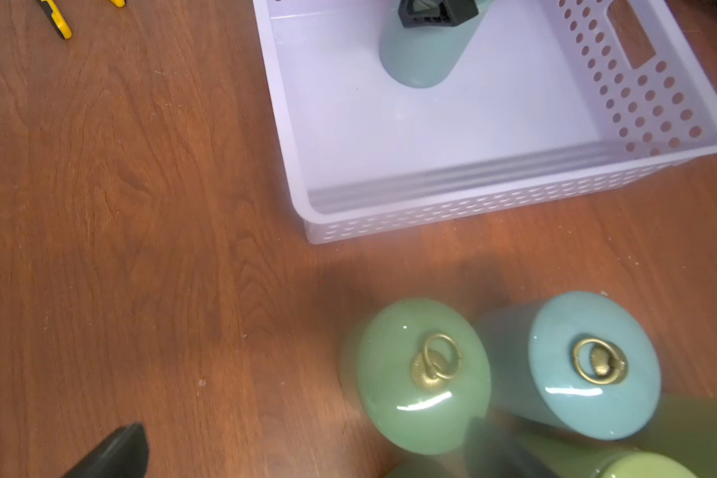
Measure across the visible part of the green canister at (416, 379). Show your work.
True span ~ 7.7 cm
Endpoints: (372, 421), (472, 328)
Apparent span = sqrt((472 - 372)**2 + (421 - 328)**2) = 137 px
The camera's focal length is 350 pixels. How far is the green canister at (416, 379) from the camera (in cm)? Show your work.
Depth = focal length * true span / apparent span = 350 * 7.7 / 137 = 19.7 cm
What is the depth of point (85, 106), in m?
0.322
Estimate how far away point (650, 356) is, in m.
0.206
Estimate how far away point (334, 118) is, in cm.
33.3
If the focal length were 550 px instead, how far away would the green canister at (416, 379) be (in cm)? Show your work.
Depth = focal length * true span / apparent span = 550 * 7.7 / 137 = 30.9 cm
